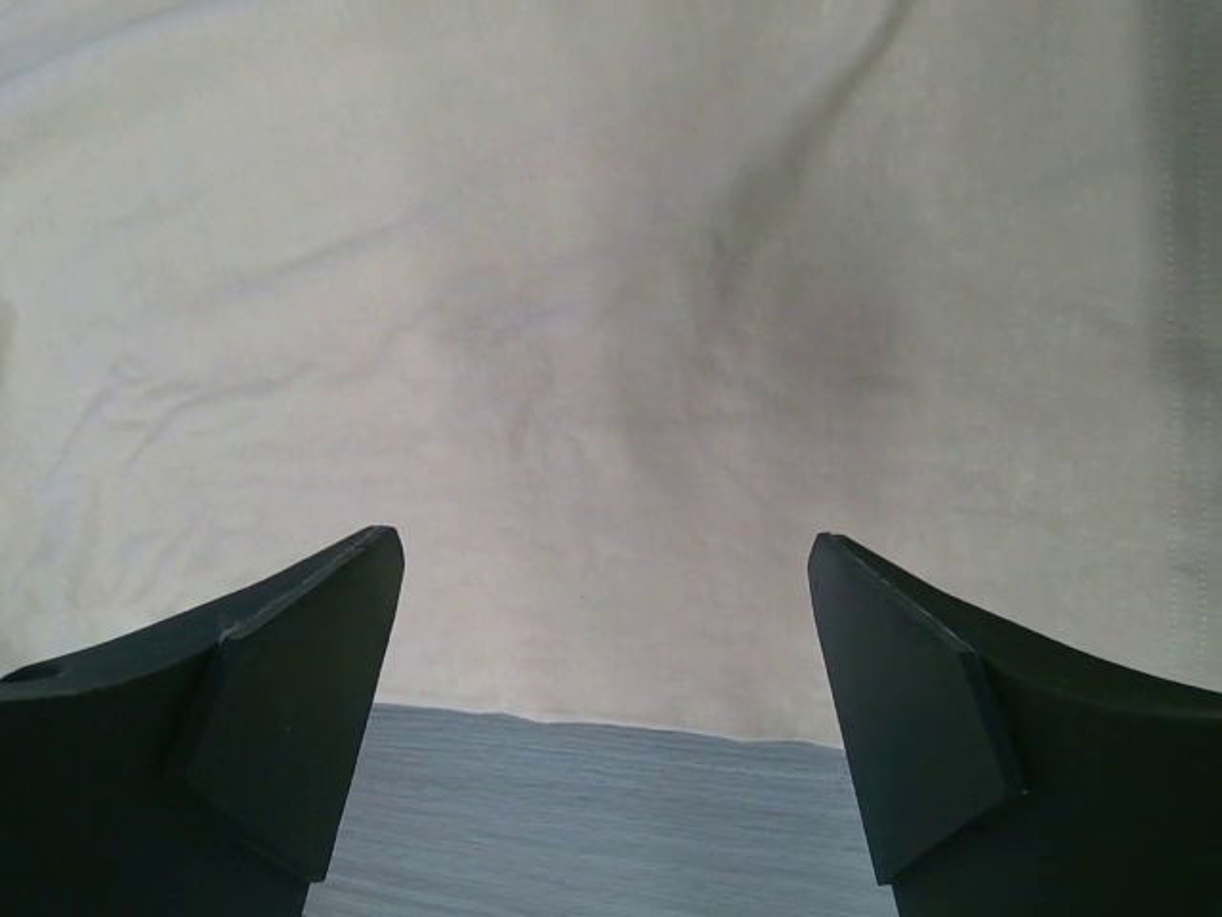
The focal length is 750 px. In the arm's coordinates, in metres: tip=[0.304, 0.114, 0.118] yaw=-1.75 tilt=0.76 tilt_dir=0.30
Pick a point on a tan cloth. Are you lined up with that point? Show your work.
Tan cloth: at (621, 297)
Where the gripper would land, going straight down: (733, 452)
Gap right in the image ≈ -0.038 m
Gap up in the image ≈ 0.049 m
Image right, in the arm's axes = (cos(yaw), sin(yaw)) = (cos(-1.75), sin(-1.75)) = (-0.178, -0.984)
Image up, in the arm's axes = (-sin(yaw), cos(yaw)) = (0.984, -0.178)
Move = gap right × image right + gap up × image up = -0.038 × (-0.178, -0.984) + 0.049 × (0.984, -0.178) = (0.055, 0.029) m
Target = tip + move = (0.304, 0.114) + (0.055, 0.029) = (0.359, 0.143) m
Distance to move = √(0.055² + 0.029²) = 0.062 m
Lined up (within 0.02 m)? 0.062 ≥ 0.02, so no
